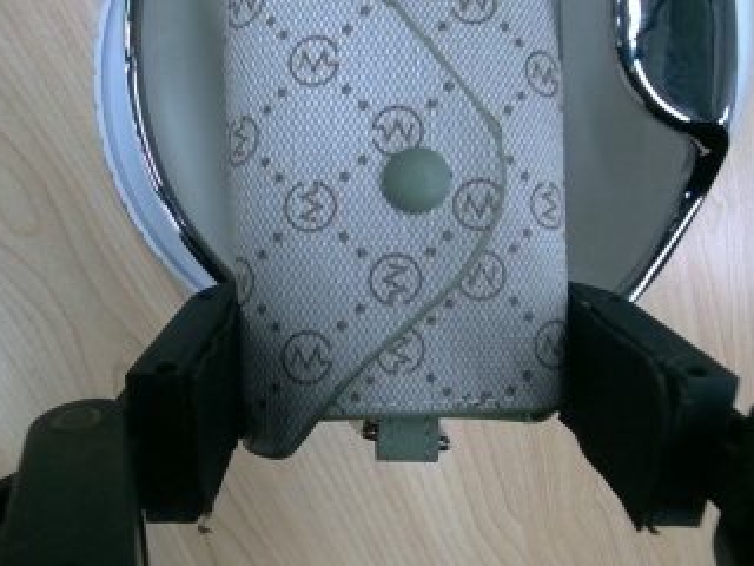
With the round white dish at pixel (159, 178) as the reference, the small grey pouch at pixel (394, 201) lies to the right in the picture.
Going from the round snap button at pixel (415, 180) to the round white dish at pixel (159, 178) in camera left/right, up/down and forward/back terms: 5 cm to the left, 1 cm up and 3 cm forward.
